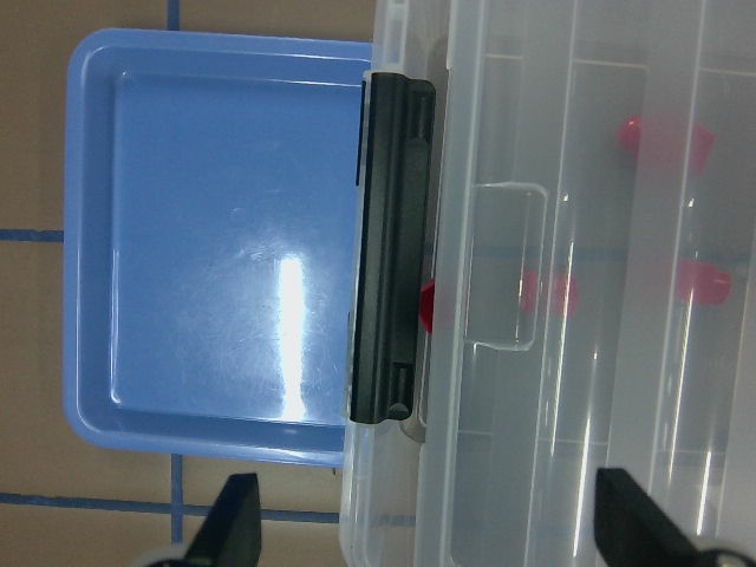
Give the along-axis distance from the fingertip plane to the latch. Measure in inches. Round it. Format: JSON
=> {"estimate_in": 5}
